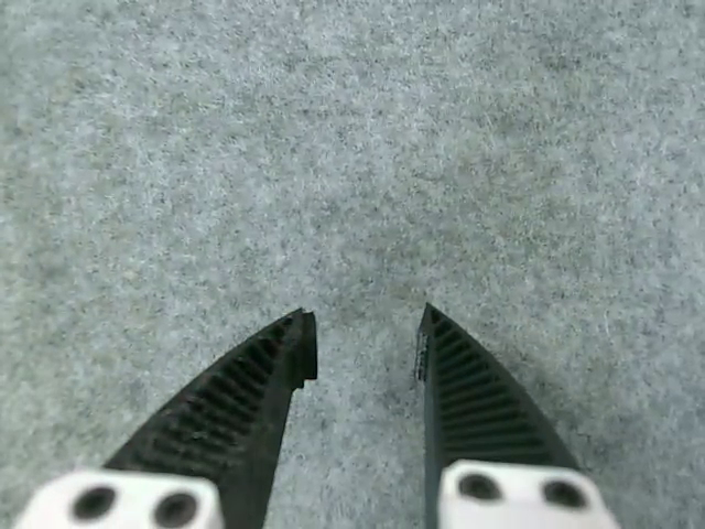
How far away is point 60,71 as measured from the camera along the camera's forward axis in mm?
171

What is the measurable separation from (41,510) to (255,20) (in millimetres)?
159

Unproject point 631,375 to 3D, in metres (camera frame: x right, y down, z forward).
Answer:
(0.096, 0.040, 0.169)

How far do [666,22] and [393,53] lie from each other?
106mm

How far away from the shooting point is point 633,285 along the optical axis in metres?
0.174

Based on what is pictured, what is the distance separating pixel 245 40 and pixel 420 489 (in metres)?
0.161

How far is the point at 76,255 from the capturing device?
164mm

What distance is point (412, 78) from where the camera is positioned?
6.97 inches

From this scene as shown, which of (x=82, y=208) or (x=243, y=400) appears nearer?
(x=243, y=400)

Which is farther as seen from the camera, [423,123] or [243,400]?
[423,123]

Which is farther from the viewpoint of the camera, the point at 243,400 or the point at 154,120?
the point at 154,120

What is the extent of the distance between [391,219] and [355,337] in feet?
0.136

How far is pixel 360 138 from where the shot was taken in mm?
173

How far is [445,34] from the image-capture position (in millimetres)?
180

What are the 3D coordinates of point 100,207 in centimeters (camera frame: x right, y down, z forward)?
(-8.1, -1.6, 16.6)

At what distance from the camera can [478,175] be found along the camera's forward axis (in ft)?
0.573

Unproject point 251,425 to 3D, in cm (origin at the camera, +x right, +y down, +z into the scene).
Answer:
(-1.8, 3.2, 9.4)

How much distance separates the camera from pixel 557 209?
17.6 centimetres

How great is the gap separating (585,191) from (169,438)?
156 mm

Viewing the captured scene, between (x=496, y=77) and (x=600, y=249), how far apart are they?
7.1cm

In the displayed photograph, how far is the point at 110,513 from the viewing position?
0.231ft
